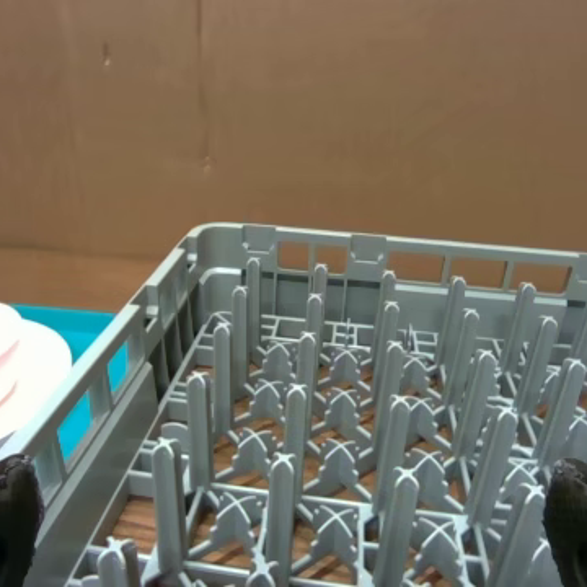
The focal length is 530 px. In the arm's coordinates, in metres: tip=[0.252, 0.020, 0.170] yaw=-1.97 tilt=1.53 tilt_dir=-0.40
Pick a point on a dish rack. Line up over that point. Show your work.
Dish rack: pixel (344, 414)
Where the gripper would land: below the image
Gap right in the image ≈ 0.043 m
Gap up in the image ≈ 0.218 m
Image right, in the arm's axes = (cos(yaw), sin(yaw)) = (cos(-1.97), sin(-1.97)) = (-0.389, -0.921)
Image up, in the arm's axes = (-sin(yaw), cos(yaw)) = (0.921, -0.389)
Move = gap right · image right + gap up · image up = 0.043 · (-0.389, -0.921) + 0.218 · (0.921, -0.389) = (0.184, -0.124) m
New position = tip + move = (0.252, 0.020) + (0.184, -0.124) = (0.436, -0.104) m
Length of the move = √(0.184² + (-0.124)²) = 0.222 m
Lined up before the move (within 0.02 m)? 0.222 ≥ 0.02, so no
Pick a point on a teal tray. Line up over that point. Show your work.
Teal tray: pixel (79, 325)
Where the gripper would land: below the image
Gap right in the image ≈ -0.188 m
Gap up in the image ≈ 0.345 m
Image right, in the arm's axes = (cos(yaw), sin(yaw)) = (cos(-1.97), sin(-1.97)) = (-0.389, -0.921)
Image up, in the arm's axes = (-sin(yaw), cos(yaw)) = (0.921, -0.389)
Move = gap right · image right + gap up · image up = -0.188 · (-0.389, -0.921) + 0.345 · (0.921, -0.389) = (0.391, 0.039) m
New position = tip + move = (0.252, 0.020) + (0.391, 0.039) = (0.643, 0.059) m
Length of the move = √(0.391² + 0.039²) = 0.393 m
Lined up before the move (within 0.02 m)? 0.393 ≥ 0.02, so no
